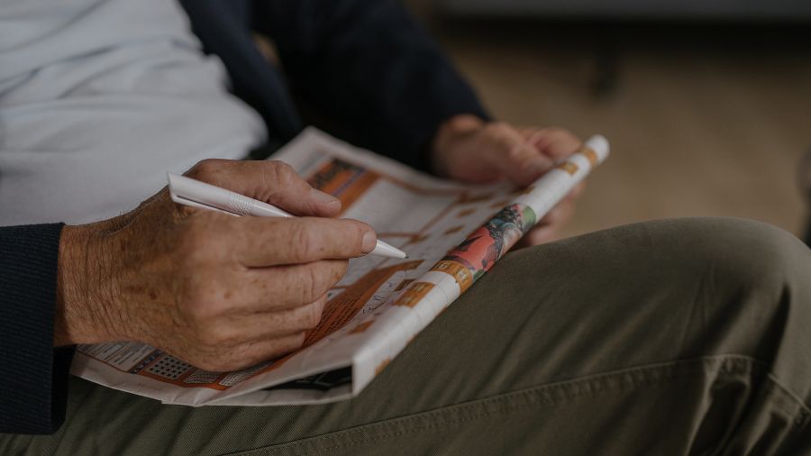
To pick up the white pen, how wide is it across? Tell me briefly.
1.1 cm wide.
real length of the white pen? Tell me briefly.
close to 13.1 cm
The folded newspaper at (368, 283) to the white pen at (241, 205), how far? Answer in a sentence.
The distance is about 11.9 cm.
